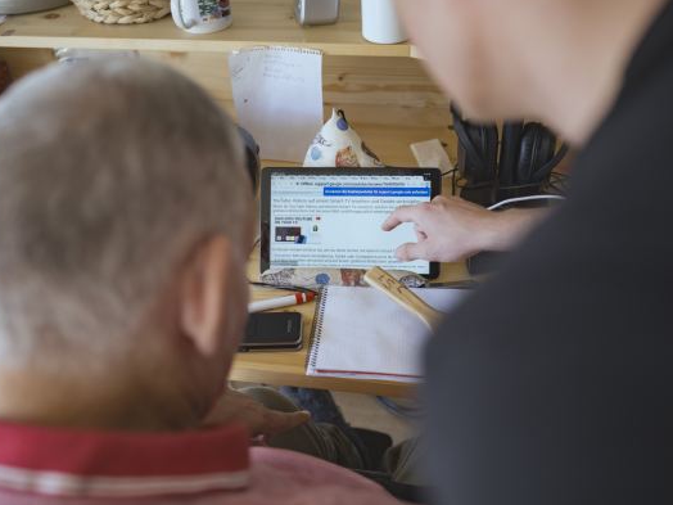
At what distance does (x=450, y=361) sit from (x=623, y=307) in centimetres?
10

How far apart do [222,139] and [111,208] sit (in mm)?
115

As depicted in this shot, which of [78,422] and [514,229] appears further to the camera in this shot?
[514,229]

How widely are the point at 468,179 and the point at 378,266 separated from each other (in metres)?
0.31

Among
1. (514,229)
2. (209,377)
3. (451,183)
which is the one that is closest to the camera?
(209,377)

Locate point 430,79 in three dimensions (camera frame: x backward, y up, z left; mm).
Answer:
(-1495, 381, -207)

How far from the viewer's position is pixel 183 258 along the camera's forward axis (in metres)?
0.52

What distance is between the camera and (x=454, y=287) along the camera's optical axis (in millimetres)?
1156

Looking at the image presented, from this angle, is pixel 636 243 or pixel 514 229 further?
pixel 514 229

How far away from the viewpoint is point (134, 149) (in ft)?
1.58

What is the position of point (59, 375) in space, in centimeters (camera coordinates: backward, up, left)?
(-53, -10, 22)

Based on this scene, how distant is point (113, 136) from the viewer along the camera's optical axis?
480 millimetres

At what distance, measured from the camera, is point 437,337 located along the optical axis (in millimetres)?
420

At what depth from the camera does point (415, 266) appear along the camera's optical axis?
3.91 feet

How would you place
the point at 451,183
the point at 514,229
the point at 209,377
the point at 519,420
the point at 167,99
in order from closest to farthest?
the point at 519,420
the point at 167,99
the point at 209,377
the point at 514,229
the point at 451,183

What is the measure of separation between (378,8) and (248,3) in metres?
0.31

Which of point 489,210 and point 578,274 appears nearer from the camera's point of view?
point 578,274

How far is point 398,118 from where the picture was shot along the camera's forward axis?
61.6 inches

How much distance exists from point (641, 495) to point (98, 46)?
46.1 inches

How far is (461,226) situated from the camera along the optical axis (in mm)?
1143

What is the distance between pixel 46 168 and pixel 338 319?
2.24 ft

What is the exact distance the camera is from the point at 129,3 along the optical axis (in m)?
1.22

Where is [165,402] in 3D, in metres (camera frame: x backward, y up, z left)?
(-0.59, -0.13, 0.15)
